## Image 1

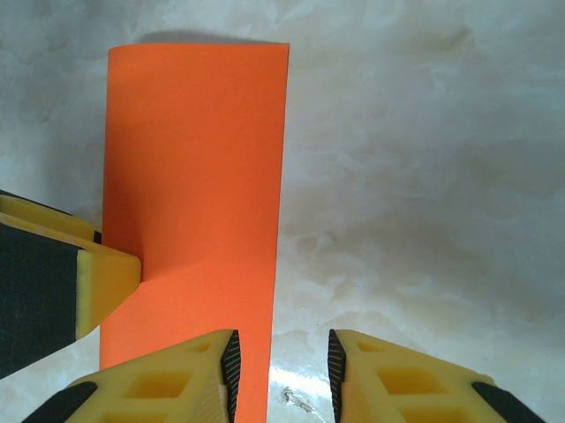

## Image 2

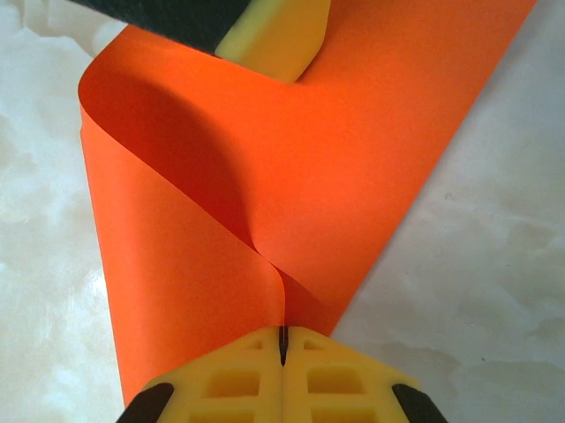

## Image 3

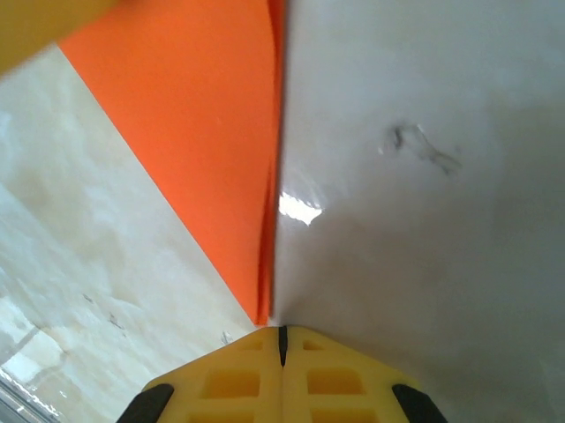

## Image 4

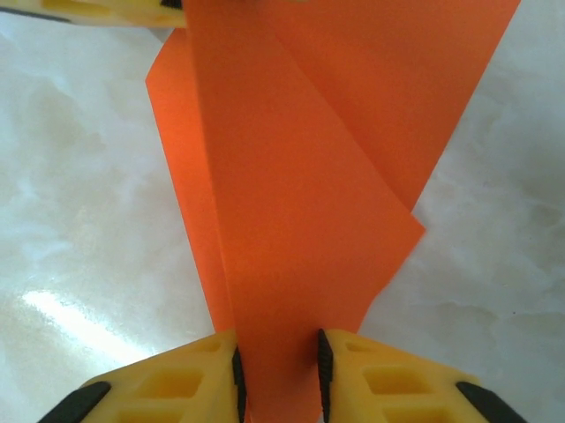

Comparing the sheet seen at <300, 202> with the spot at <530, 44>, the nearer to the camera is the sheet seen at <300, 202>.
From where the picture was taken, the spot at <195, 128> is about 112 mm away.
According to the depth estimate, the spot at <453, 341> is 110 mm from the camera.
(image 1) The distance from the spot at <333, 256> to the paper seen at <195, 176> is 73 mm.
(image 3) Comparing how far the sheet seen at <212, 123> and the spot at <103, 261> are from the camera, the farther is the spot at <103, 261>.
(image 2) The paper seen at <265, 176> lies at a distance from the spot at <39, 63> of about 87 mm.
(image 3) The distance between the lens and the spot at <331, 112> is 65 mm.
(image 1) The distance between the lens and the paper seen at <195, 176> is 160 mm.
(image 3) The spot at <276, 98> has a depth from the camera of 68 mm.
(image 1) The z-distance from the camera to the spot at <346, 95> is 138 mm.
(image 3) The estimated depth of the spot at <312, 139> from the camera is 69 mm.
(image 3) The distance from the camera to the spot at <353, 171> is 68 mm.
